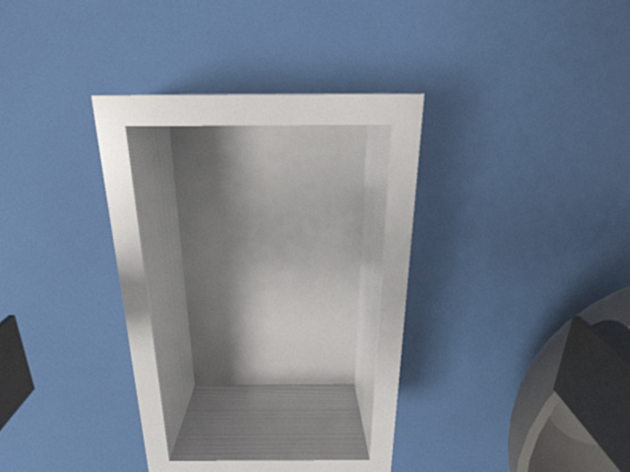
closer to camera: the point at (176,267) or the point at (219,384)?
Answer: point at (176,267)
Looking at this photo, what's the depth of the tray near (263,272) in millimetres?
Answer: 138
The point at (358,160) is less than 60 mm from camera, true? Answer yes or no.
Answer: no
